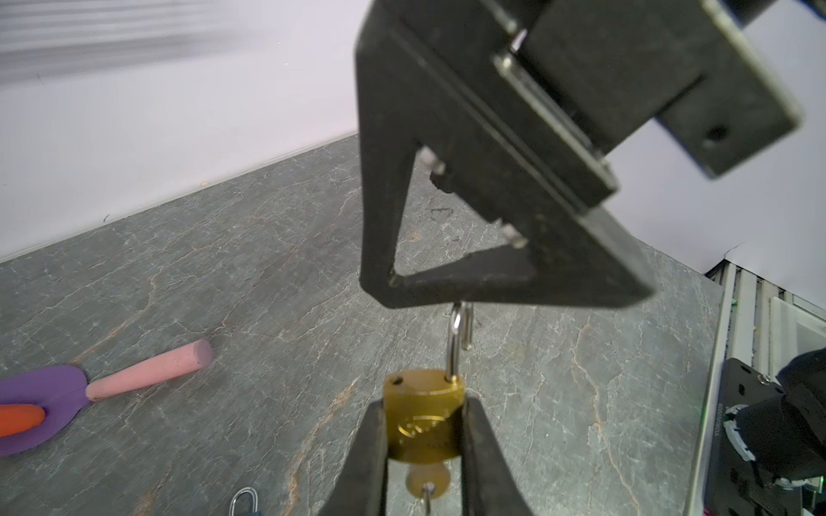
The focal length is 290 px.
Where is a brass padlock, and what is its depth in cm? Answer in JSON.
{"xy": [423, 393], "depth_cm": 8.6}
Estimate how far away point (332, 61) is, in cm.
57.1
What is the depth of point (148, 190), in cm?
45.1
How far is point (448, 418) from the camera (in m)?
0.085
